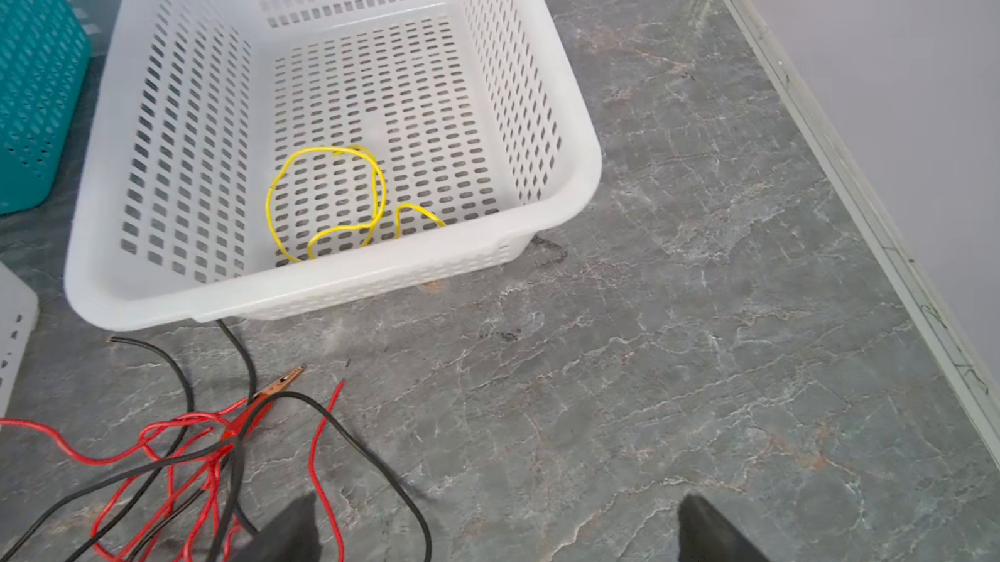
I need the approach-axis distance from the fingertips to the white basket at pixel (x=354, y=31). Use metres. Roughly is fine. 0.40
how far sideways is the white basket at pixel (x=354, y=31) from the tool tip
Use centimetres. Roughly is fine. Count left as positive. 13
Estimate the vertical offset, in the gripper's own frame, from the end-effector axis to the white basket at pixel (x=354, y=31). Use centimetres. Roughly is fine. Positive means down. -10
